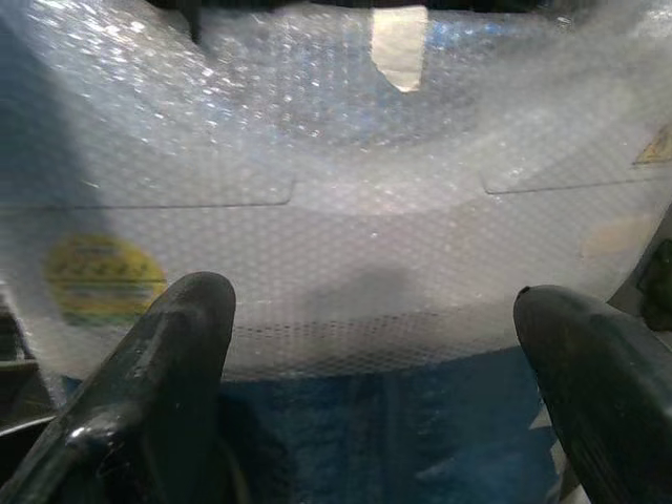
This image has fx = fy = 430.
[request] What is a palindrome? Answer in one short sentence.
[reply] A palindrome is a word or phrase that reads the same forwards and backwards.
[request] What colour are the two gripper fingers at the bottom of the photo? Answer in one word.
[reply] Black
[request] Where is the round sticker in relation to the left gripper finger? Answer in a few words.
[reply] Behind it, up and to the left
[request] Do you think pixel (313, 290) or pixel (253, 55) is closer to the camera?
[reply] pixel (253, 55)
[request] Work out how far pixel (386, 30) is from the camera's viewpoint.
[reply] 0.257 meters
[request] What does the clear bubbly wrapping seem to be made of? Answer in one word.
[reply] Plastic
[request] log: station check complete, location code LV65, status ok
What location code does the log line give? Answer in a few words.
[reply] Location code LV65
